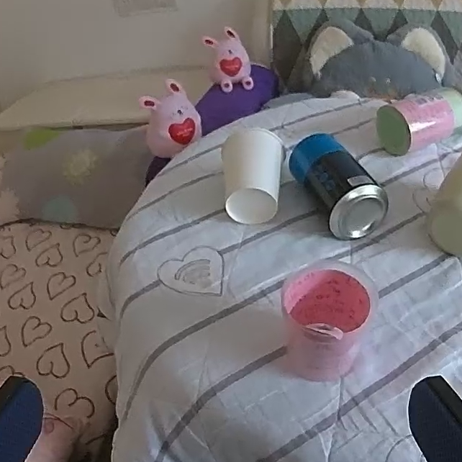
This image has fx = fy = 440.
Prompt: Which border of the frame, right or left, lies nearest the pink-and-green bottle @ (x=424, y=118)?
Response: right

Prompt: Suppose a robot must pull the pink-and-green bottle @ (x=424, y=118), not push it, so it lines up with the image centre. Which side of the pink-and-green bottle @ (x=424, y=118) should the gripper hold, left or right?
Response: left

